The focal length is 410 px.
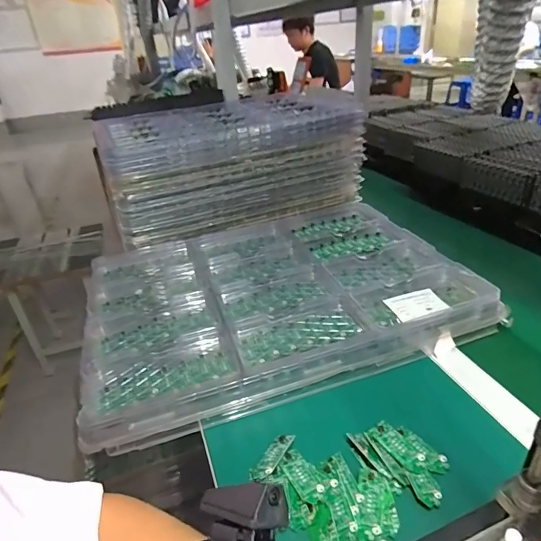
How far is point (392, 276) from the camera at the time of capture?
2.089ft

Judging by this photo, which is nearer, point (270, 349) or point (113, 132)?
point (270, 349)

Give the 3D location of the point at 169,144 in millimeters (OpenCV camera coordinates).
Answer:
(-190, -238, 764)

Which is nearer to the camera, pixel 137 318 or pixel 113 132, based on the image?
pixel 137 318

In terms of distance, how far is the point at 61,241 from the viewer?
164.4 cm

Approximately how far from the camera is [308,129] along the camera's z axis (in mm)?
854

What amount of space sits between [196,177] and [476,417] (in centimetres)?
61.7

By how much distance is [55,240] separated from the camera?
165.8cm

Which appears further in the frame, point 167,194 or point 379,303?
point 167,194

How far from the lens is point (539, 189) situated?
30.68 inches

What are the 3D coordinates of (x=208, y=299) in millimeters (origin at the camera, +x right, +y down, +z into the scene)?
(-94, 44, 618)

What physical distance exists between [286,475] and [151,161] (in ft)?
1.93

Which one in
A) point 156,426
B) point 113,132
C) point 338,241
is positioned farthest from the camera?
point 113,132

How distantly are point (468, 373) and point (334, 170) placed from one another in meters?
0.54

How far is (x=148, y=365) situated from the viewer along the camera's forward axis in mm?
513

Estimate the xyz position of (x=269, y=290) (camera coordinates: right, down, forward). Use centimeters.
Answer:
(-0.1, 3.2, 63.4)

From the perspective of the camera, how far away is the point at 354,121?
2.895 feet

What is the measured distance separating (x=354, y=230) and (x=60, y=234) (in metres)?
1.41

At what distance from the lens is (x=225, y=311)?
0.60 metres

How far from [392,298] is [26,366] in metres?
1.72

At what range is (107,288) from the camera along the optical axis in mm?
670

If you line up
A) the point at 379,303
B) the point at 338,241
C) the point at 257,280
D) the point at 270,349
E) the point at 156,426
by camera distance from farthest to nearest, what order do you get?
the point at 338,241
the point at 257,280
the point at 379,303
the point at 270,349
the point at 156,426

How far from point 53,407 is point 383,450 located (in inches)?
60.90
